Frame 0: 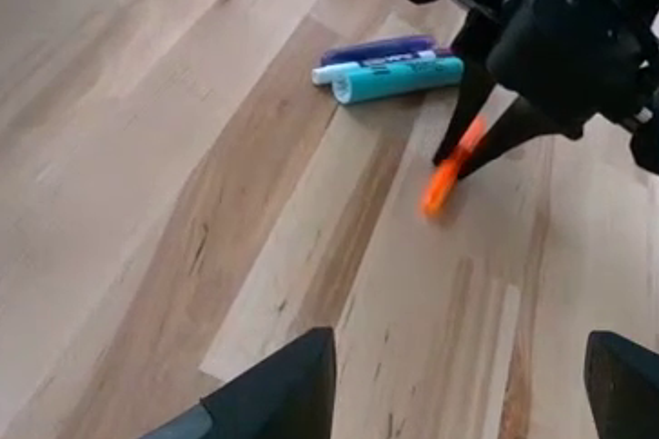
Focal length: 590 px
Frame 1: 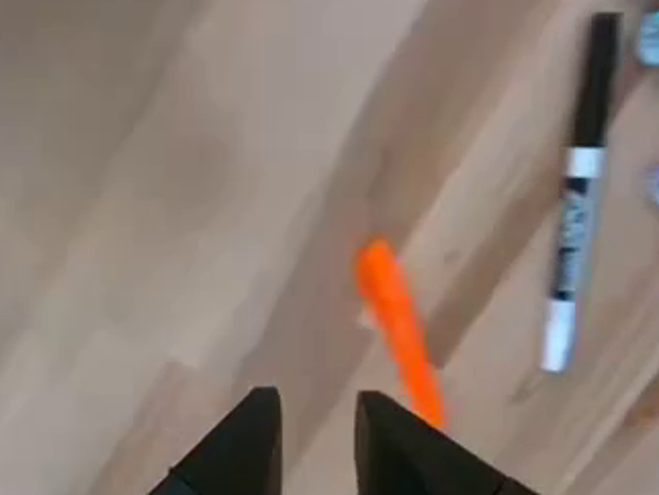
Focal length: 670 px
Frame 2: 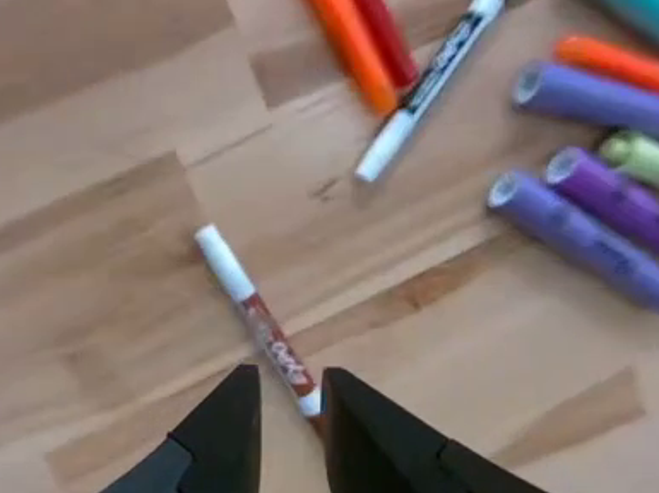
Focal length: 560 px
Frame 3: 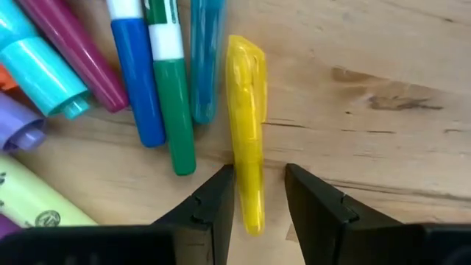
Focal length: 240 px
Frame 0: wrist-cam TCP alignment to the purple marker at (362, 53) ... Left: 0.044 m / up: 0.051 m.
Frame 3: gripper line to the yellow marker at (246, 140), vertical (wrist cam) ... Up: 0.020 m.
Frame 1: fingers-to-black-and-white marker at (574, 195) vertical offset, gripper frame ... Up: 0.011 m.
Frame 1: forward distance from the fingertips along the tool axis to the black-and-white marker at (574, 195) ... 0.155 m.
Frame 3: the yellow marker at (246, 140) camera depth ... 0.095 m.
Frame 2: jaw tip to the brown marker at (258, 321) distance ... 0.117 m.
